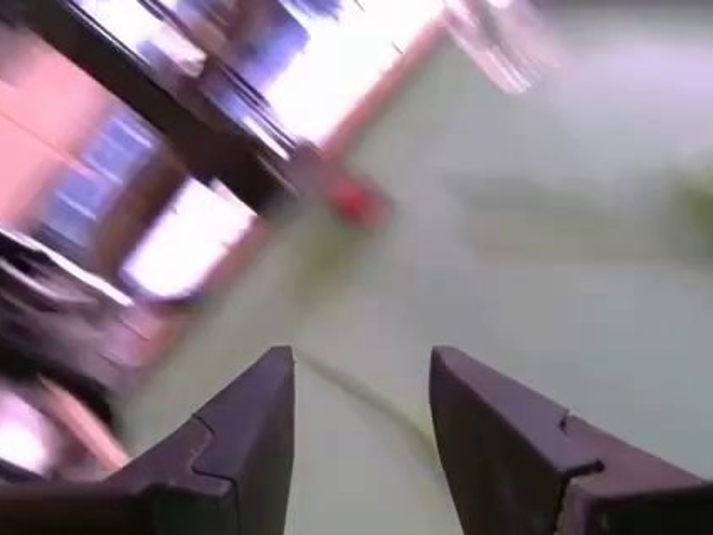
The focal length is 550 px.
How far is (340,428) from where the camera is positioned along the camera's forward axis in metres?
0.429

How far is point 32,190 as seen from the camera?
3.000 meters

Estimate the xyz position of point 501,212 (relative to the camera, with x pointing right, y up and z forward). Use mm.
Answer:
(114, 43, 441)

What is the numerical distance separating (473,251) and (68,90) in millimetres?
3048

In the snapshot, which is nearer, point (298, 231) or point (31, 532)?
point (31, 532)

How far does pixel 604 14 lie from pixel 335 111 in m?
0.344

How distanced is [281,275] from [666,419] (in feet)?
1.364

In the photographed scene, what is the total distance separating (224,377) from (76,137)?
9.430 feet

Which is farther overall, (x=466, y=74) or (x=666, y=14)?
(x=466, y=74)

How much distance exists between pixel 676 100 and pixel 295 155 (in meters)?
0.472

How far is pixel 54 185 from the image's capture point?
301.1 cm

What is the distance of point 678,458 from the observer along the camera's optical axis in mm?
268

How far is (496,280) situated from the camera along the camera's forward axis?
40.7 centimetres

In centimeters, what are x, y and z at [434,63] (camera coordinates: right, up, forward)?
(9.2, 24.5, 66.4)

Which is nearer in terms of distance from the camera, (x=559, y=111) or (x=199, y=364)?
(x=559, y=111)

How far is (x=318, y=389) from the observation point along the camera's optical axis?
0.472 meters

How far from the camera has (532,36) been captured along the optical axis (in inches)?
21.06

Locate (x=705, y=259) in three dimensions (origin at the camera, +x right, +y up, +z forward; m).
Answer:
(0.192, 0.004, 0.313)

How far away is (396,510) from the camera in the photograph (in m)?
0.355

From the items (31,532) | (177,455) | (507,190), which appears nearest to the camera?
(31,532)

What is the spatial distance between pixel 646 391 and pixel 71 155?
10.749 ft

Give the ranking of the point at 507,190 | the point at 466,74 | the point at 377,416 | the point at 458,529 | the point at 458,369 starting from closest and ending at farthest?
the point at 458,369, the point at 458,529, the point at 377,416, the point at 507,190, the point at 466,74

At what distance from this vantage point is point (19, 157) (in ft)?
9.487
